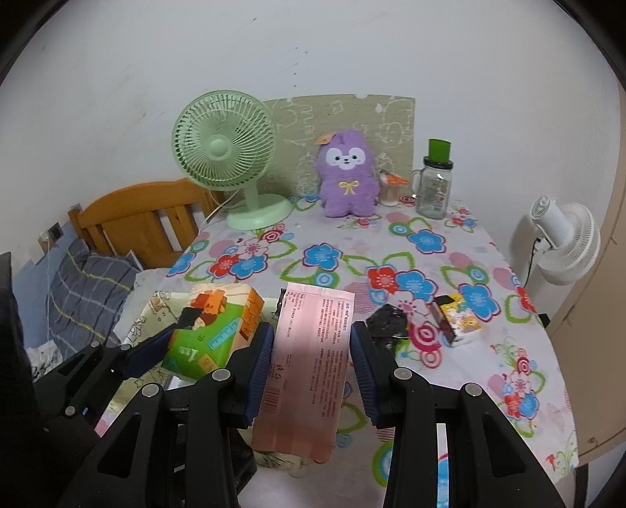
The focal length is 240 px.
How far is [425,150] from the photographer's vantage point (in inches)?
21.30

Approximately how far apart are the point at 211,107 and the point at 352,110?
0.346m

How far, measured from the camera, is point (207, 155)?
39.0 centimetres

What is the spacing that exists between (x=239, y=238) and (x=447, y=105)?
631 mm

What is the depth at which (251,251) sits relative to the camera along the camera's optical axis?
478mm

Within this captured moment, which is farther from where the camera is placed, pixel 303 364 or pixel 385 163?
pixel 385 163

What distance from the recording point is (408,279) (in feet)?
1.219

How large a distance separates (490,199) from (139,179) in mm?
1189

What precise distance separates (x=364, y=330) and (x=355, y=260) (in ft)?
1.060

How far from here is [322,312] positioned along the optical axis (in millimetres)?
125

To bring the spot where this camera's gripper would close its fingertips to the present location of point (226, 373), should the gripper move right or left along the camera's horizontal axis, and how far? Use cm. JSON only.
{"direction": "left", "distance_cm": 3.1}

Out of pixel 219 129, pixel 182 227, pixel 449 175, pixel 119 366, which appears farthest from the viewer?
pixel 182 227

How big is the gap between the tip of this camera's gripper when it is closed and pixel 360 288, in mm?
249

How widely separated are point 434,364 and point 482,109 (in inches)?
25.79

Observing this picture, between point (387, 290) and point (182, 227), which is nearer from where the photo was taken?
point (387, 290)

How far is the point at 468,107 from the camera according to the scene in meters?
0.430

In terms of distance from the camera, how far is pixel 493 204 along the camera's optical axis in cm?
59.0

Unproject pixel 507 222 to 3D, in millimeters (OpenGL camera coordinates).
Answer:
(675, 156, -612)

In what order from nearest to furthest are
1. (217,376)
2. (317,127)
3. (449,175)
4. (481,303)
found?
(217,376) < (481,303) < (449,175) < (317,127)

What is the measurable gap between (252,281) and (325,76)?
51.5cm

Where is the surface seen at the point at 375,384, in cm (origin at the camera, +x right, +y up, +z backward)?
(2.2, -4.0, -7.3)

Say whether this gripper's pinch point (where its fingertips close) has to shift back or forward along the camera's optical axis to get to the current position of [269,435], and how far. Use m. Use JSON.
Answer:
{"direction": "back", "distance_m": 0.034}

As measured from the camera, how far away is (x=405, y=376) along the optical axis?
73mm

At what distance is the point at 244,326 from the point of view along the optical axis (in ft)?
0.475

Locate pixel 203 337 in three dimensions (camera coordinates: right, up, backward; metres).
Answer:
(-0.066, -0.043, -0.133)

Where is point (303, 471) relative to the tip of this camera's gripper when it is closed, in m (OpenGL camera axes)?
(-0.009, -0.167, -0.047)

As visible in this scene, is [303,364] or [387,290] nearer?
[303,364]
